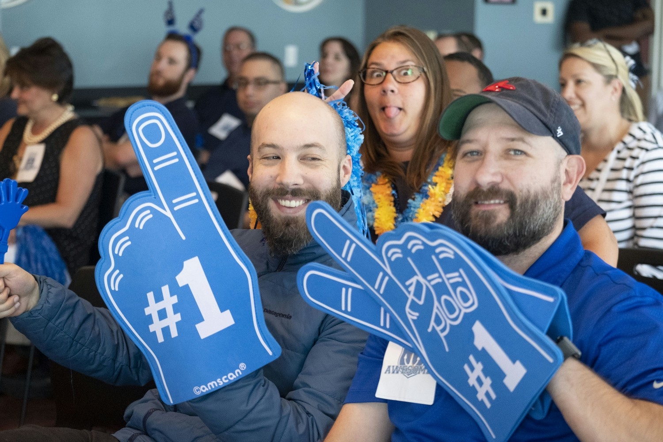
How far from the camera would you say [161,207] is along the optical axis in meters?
1.24

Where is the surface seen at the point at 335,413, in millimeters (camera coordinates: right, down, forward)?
(7, 376, 1383)

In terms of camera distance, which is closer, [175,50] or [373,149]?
[373,149]

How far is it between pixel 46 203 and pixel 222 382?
78.4 inches

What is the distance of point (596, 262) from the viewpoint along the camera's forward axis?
1.17 meters

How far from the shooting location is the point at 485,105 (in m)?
1.28

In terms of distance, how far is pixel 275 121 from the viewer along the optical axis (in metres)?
1.57

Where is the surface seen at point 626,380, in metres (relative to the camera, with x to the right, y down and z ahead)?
(0.42, 0.23, 1.00)

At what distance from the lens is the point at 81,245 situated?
2922 mm

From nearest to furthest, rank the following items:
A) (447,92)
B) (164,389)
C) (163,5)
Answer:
1. (164,389)
2. (447,92)
3. (163,5)

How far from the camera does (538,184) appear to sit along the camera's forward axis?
1.20 m

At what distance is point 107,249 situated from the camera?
126 cm

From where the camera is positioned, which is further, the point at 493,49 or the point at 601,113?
the point at 493,49

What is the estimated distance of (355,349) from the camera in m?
1.43

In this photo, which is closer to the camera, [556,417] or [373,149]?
[556,417]

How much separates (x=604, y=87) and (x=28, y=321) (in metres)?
2.25

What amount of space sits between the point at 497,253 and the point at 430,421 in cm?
30

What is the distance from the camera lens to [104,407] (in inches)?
68.0

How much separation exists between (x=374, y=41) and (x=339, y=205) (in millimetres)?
1072

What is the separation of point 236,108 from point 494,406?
14.1 ft

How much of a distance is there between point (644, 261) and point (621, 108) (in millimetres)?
1090

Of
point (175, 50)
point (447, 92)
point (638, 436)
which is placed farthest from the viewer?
point (175, 50)

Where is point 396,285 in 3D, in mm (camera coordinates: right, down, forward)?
(100, 99, 1087)
